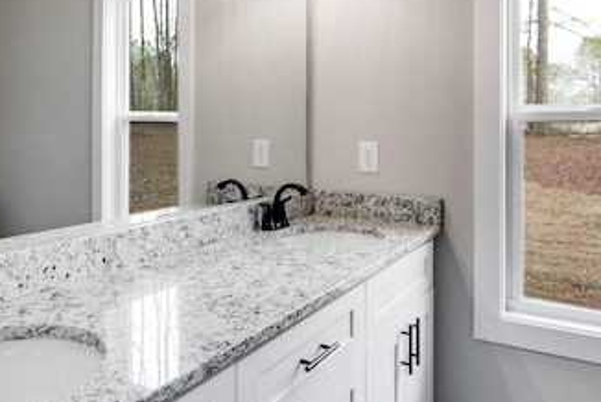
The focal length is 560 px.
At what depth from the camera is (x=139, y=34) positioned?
4.96 feet

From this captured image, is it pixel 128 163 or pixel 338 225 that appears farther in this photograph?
pixel 338 225

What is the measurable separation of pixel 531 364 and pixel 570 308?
0.23m

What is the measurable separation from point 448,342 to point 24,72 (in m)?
1.73

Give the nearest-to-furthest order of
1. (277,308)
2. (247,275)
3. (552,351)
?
(277,308), (247,275), (552,351)

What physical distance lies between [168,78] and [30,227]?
0.64m

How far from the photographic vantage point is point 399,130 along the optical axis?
217 centimetres

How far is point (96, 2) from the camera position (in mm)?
1364

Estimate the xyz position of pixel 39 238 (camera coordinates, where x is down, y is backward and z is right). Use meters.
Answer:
(0.08, -1.24, -0.60)

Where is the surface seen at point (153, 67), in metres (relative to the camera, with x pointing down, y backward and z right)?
(-0.40, -1.59, -0.44)

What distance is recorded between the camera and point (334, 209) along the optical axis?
7.60ft

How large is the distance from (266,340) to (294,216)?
3.98ft

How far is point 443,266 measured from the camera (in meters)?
2.16

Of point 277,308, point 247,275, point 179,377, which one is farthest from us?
point 247,275

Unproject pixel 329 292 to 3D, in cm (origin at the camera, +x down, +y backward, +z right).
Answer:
(20, -129, 6)

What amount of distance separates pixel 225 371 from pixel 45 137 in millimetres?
709

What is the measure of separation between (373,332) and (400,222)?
661 millimetres

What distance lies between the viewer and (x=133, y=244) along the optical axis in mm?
1459

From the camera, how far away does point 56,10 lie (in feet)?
4.07

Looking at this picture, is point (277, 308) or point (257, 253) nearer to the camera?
point (277, 308)

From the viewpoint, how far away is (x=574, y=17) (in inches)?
76.8

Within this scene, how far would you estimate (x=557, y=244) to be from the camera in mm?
2046

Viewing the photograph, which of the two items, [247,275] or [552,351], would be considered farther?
[552,351]
